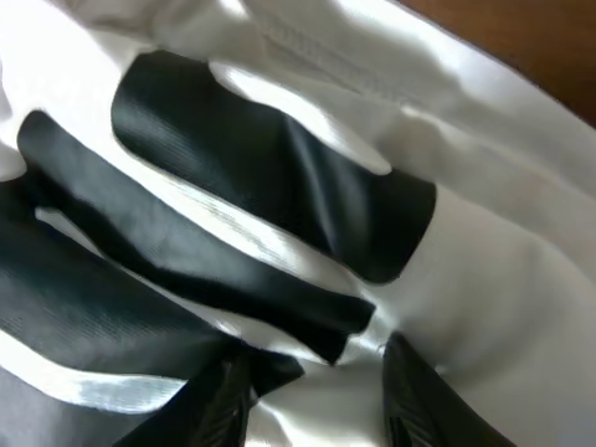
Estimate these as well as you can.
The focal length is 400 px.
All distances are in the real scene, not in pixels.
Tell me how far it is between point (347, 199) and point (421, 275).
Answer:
A string stretched from point (347, 199) to point (421, 275) would measure 2.4 centimeters.
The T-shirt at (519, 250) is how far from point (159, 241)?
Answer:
The straight-line distance between point (159, 241) and the T-shirt at (519, 250) is 8.5 centimeters.
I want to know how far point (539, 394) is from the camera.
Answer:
The camera is separated from point (539, 394) by 9.0 centimeters.
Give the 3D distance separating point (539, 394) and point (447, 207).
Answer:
The actual distance between point (539, 394) and point (447, 207) is close to 4.8 centimeters.
